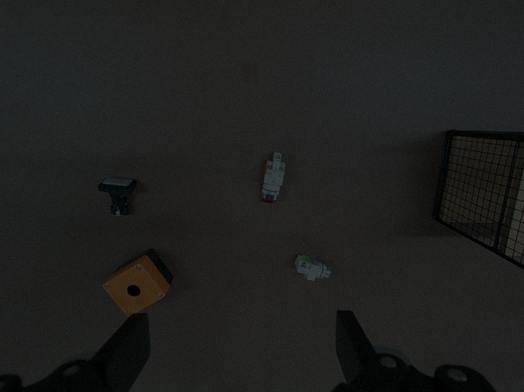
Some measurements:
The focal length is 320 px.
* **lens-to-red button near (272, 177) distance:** 50 centimetres
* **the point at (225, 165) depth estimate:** 53 centimetres
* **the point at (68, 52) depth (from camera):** 48 centimetres
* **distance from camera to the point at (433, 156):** 54 centimetres
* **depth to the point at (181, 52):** 48 centimetres
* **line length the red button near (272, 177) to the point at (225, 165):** 9 centimetres
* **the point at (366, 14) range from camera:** 48 centimetres
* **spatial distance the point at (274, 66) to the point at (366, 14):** 16 centimetres
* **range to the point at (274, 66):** 49 centimetres
